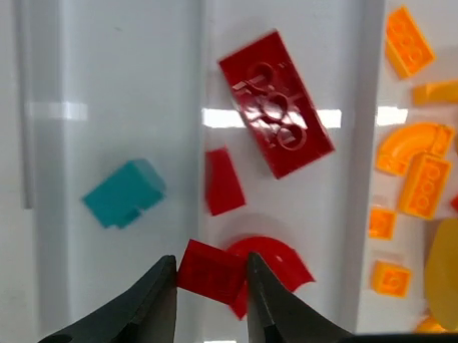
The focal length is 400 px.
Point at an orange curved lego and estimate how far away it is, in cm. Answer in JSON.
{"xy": [426, 137], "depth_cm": 20.8}
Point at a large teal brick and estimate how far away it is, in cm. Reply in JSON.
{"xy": [134, 188], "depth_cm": 19.0}
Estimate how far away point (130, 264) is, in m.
0.229
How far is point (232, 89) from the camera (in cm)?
19.1
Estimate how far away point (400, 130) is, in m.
0.209
